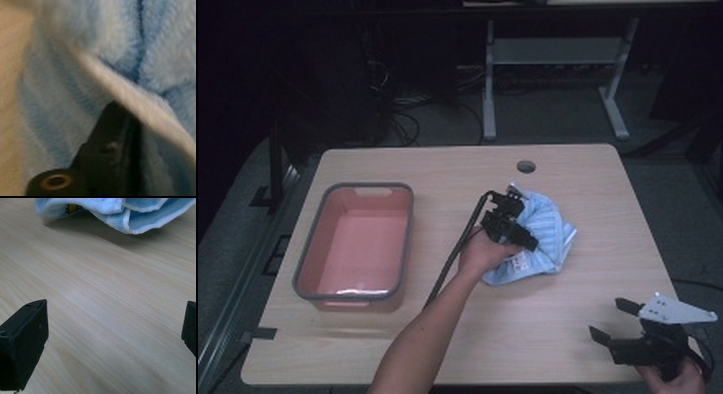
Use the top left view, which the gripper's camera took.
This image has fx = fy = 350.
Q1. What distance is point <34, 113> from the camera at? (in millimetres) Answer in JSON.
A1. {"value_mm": 126}

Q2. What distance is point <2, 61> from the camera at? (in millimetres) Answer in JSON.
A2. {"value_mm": 149}

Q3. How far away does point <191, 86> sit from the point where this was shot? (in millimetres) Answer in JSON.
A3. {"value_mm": 94}

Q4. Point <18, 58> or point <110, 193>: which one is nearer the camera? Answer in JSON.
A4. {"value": "point <110, 193>"}

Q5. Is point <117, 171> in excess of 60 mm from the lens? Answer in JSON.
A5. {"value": true}

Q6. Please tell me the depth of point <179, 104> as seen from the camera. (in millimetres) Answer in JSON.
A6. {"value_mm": 94}

